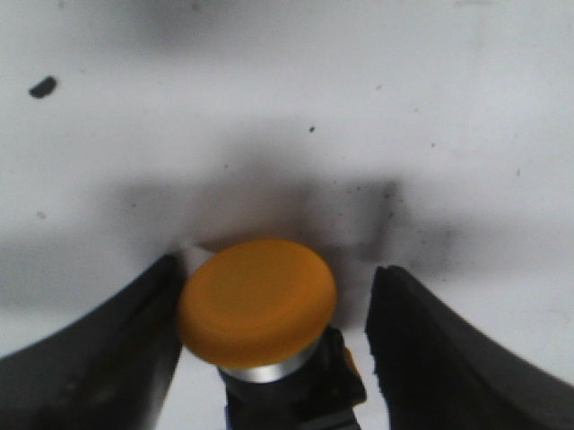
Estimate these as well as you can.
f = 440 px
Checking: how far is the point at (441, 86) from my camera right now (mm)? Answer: 109
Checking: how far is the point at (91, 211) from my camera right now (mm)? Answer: 106
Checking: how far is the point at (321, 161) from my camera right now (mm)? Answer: 112
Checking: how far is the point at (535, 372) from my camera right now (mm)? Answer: 72
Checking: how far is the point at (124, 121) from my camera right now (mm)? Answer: 99
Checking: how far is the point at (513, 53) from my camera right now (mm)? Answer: 109
